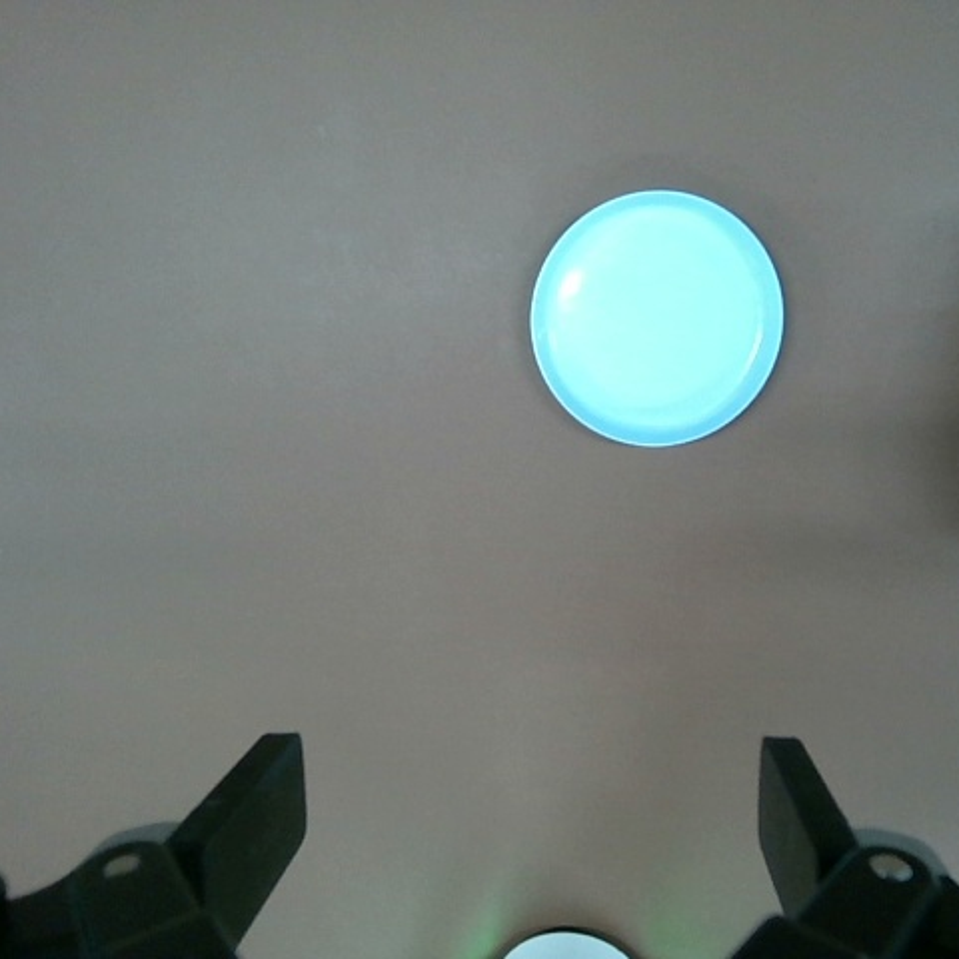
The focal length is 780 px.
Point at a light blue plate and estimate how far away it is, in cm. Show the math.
Pixel: (660, 318)
Opposite edges: (658, 192), (658, 446)
Span in the image = 446 - 192 = 254 px
Actual span: about 18.6 cm
Depth = focal length * actual span / span in the image = 780 * 18.6 / 254 = 57.1 cm
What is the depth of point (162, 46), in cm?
57.8
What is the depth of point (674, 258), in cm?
57.3
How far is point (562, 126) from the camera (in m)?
0.567
